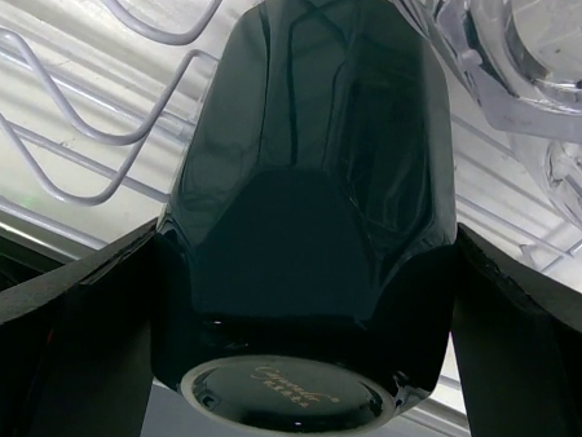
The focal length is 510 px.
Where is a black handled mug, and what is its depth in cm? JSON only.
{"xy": [308, 228], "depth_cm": 10.1}
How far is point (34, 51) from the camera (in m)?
0.212
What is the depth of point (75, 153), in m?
0.246
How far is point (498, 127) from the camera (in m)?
0.101
